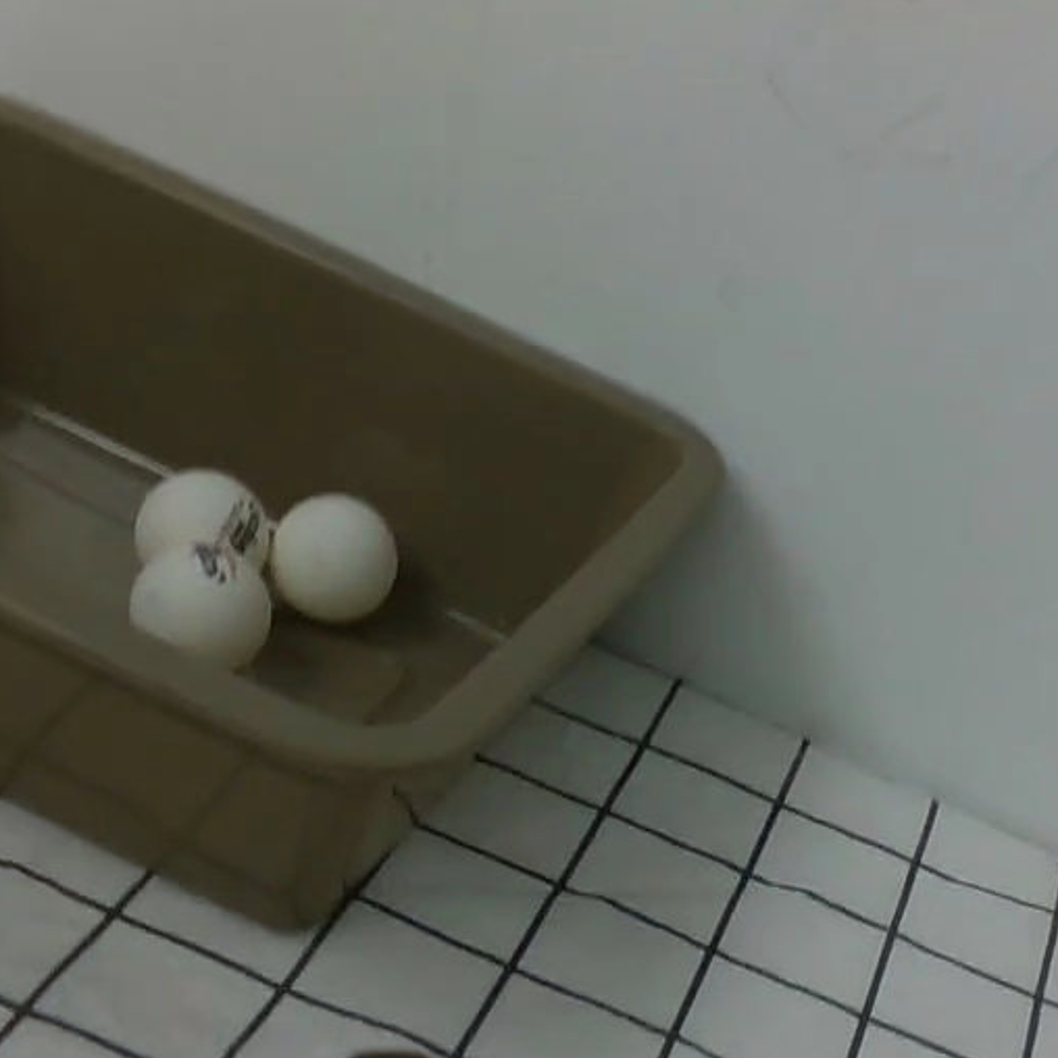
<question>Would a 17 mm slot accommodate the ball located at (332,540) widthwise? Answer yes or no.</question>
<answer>No.</answer>
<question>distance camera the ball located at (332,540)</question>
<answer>0.559 m.</answer>
